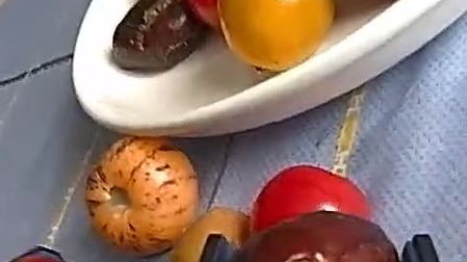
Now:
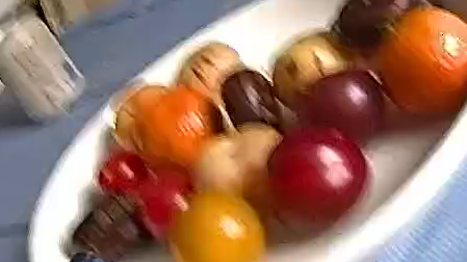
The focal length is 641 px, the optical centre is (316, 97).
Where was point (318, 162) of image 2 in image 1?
out of view
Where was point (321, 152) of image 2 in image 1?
out of view
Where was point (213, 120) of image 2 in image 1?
out of view
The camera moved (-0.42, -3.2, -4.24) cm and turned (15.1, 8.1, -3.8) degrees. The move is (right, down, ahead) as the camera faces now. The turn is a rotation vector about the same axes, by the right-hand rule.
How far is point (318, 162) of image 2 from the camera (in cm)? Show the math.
Same point in image 1: out of view, so can't triangulate
Depth ≈ 23.6 cm
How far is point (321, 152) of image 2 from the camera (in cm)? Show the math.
Same point in image 1: out of view, so can't triangulate
Depth ≈ 23.8 cm
